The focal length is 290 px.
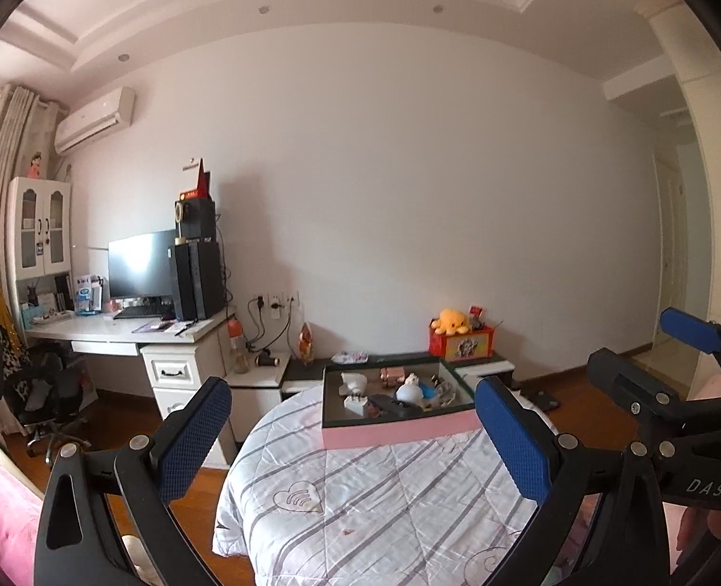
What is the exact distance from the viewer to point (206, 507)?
0.893m

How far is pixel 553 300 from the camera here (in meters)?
1.729

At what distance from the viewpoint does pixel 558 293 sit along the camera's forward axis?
1725 millimetres

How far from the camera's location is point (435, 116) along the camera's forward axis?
1.494 metres

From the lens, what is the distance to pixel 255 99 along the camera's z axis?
139.1 cm

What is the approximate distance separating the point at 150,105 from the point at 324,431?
2.202m

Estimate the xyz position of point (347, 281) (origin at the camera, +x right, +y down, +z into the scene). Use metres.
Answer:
(-0.068, -0.059, 1.589)

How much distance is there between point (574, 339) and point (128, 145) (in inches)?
137.43

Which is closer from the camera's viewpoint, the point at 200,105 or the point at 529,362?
the point at 200,105

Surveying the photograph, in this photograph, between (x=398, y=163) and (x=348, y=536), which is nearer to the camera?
(x=348, y=536)

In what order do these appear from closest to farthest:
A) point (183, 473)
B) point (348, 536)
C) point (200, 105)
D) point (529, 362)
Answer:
1. point (183, 473)
2. point (348, 536)
3. point (200, 105)
4. point (529, 362)

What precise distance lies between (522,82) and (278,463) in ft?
8.088

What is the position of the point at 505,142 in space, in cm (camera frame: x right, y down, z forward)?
(93.4, -95.7, 154.8)

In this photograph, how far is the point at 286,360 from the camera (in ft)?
4.929

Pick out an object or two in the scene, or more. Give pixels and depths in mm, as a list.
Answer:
- rose-gold box (392, 374): 636 mm
- white plug (356, 405): 503 mm
- striped white quilt (382, 500): 320 mm
- white round lamp (408, 393): 507 mm
- yellow plush (452, 322): 1472 mm
- white desk (119, 335): 998 mm

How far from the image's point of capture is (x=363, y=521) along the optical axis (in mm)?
282

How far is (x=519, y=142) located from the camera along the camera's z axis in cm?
155.5

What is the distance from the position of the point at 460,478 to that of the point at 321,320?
4.324 feet
